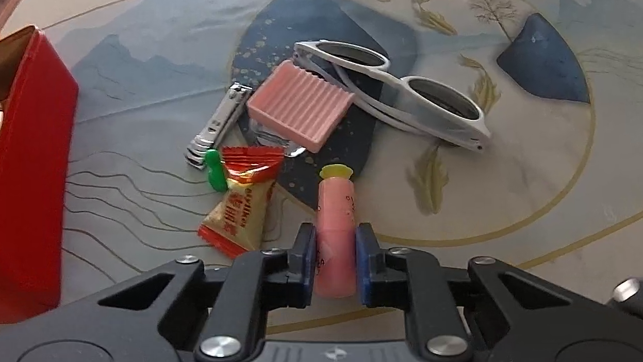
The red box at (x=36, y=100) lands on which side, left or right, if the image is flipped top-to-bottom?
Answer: Left
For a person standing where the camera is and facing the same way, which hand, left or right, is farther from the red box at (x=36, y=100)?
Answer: Right
